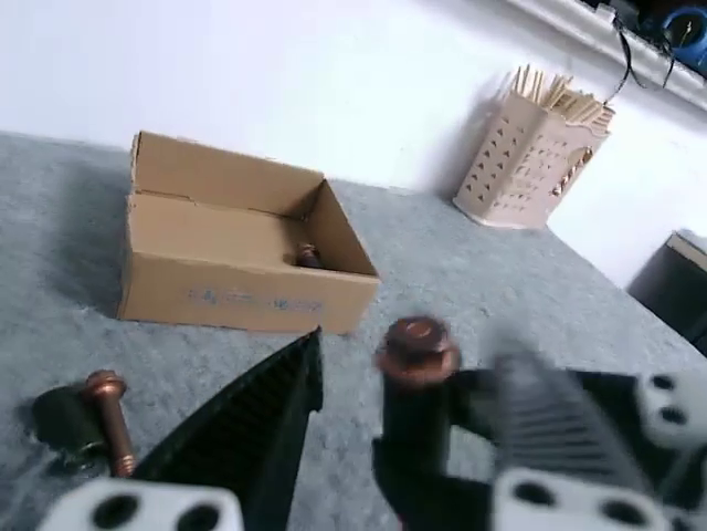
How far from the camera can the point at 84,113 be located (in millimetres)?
405

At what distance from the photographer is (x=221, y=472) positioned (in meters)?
0.081

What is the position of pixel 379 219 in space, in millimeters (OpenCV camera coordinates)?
(26, -48, 517)

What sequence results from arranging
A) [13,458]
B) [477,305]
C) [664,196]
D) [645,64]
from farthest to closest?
1. [664,196]
2. [645,64]
3. [477,305]
4. [13,458]

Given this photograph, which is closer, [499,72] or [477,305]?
[477,305]

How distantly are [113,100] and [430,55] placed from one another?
326 mm

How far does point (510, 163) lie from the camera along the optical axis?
1.967 feet

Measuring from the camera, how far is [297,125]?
1.681 ft

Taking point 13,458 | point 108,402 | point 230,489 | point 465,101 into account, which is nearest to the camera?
point 230,489

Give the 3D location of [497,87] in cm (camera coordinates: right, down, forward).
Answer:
(17.9, -22.2, 62.5)

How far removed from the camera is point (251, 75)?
0.459 metres

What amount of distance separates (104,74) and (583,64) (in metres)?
0.596

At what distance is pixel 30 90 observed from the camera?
37.7 cm

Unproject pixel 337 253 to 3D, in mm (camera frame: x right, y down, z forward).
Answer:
(-13, -9, 377)

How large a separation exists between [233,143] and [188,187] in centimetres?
11.1

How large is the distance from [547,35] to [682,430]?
24.38 inches

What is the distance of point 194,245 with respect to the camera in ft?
1.163

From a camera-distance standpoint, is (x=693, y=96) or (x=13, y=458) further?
(x=693, y=96)

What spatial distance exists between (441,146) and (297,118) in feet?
0.691

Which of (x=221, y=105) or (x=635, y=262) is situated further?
(x=635, y=262)

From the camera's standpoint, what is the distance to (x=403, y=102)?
1.853 ft

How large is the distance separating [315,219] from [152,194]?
12.9 centimetres

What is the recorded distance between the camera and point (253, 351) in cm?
29.2
